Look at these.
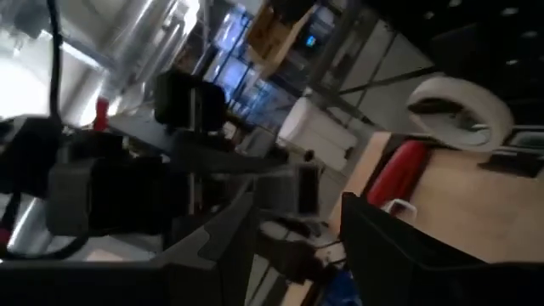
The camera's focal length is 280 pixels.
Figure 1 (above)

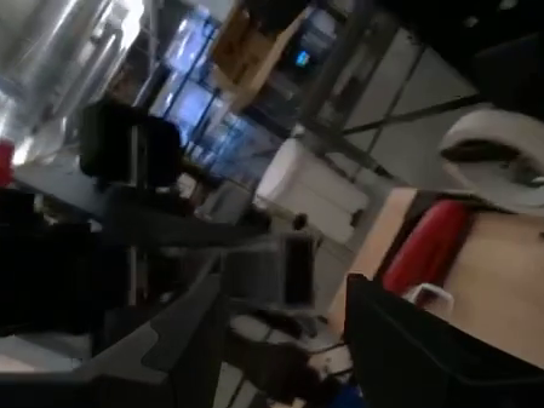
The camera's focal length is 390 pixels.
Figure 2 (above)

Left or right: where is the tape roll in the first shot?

Right

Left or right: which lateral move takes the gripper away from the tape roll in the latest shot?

Left

